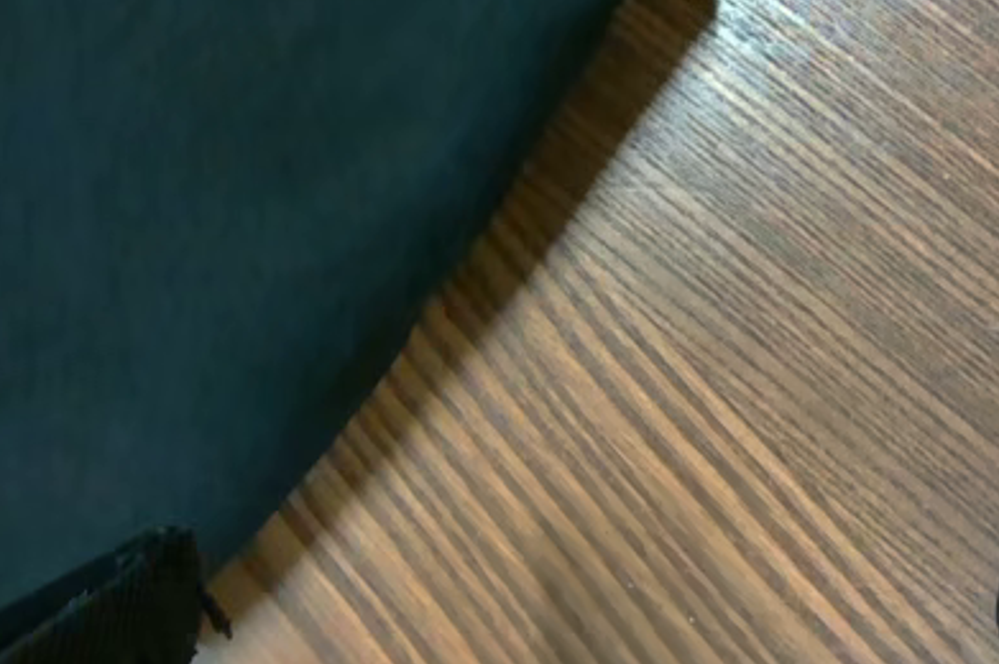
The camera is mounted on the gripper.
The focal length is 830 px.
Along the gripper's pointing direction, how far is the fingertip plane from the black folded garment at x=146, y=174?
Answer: Around 0.105 metres to go.
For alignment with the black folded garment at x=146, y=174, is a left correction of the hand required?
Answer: yes
